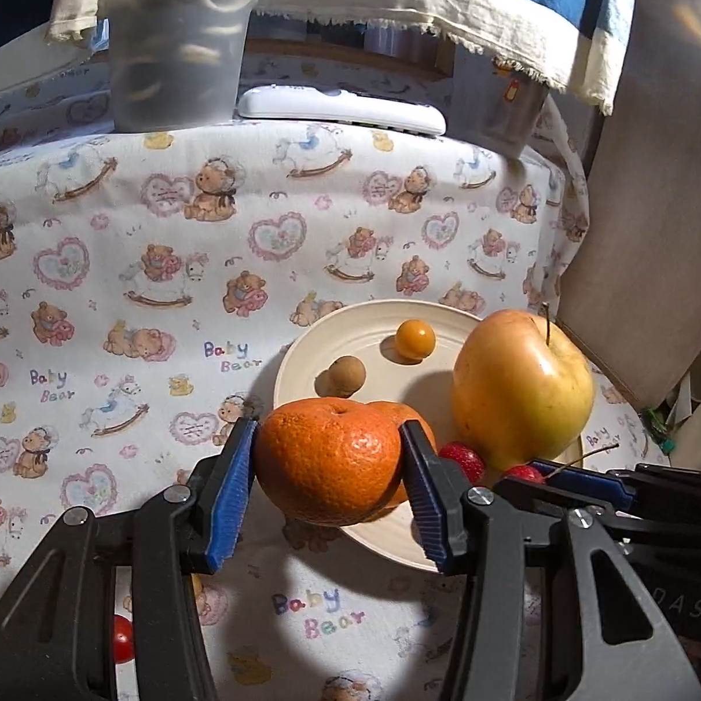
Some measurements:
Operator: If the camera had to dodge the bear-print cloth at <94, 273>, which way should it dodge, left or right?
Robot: Right
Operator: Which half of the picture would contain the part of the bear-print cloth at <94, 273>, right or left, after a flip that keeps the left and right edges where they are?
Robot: Left
